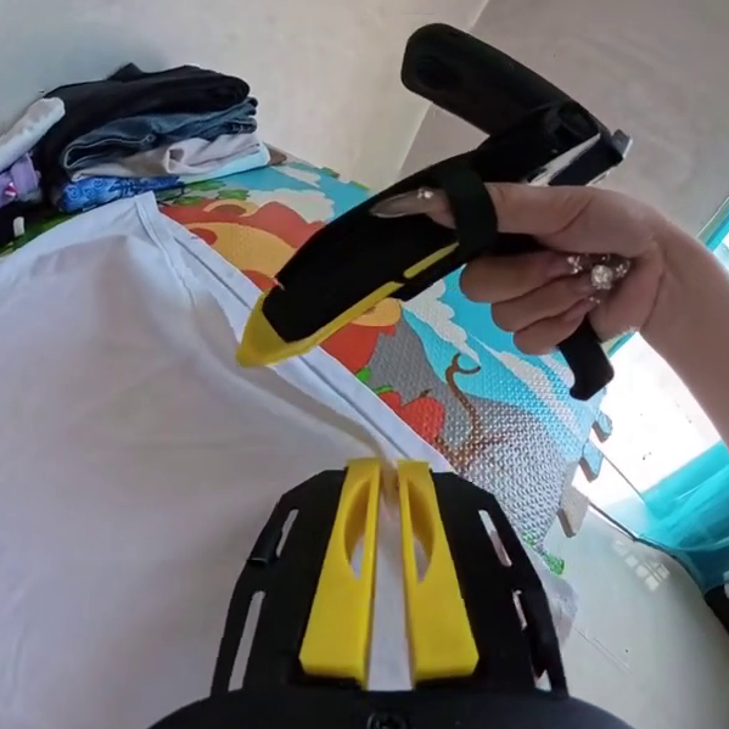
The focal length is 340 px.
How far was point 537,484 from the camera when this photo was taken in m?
0.261

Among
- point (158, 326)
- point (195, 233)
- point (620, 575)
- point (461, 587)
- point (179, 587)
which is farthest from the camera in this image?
point (620, 575)

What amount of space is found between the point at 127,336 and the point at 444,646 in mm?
303

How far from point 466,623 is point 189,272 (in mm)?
361

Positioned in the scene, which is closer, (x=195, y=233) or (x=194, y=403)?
(x=194, y=403)

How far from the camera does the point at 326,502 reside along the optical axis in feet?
0.307

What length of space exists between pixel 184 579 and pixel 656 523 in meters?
2.062

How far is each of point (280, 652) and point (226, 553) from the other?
136 millimetres

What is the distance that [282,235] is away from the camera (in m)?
0.426

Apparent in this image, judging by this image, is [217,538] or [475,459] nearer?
[217,538]

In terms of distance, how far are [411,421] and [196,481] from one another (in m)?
0.165

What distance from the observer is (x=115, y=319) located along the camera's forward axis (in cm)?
26.0

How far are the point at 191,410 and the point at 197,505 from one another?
0.069 metres

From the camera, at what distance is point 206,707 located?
0.116 feet

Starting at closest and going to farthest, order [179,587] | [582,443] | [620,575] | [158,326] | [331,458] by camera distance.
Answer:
[179,587] → [331,458] → [158,326] → [582,443] → [620,575]

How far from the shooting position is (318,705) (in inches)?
1.44

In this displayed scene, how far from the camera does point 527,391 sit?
347mm

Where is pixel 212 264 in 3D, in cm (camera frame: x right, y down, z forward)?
(-15.3, -10.7, 33.4)

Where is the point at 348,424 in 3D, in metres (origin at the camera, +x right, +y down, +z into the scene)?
(-0.011, 0.042, 0.242)

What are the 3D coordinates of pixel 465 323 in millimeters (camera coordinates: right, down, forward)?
(117, -52, 397)

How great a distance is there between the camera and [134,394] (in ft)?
0.716

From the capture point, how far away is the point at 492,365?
0.357 meters
